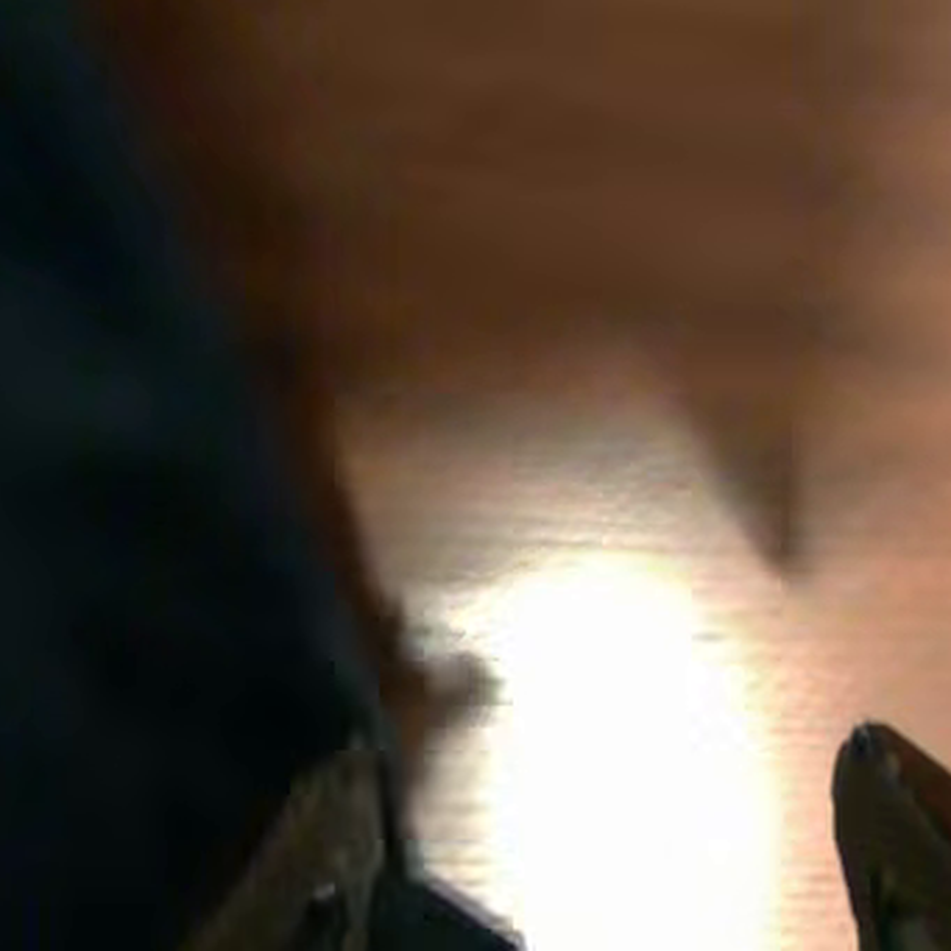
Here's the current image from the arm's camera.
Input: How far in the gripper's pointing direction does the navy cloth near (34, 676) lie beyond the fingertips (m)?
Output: about 0.009 m
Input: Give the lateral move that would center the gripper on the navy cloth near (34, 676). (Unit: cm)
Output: left 6.4 cm
